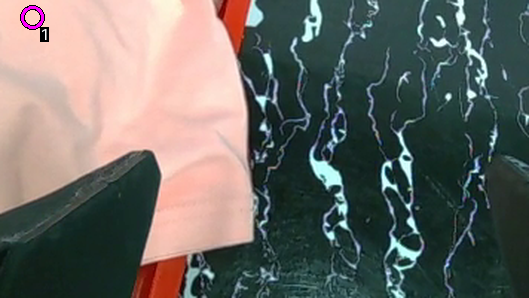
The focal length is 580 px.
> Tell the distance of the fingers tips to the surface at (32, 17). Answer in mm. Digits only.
201
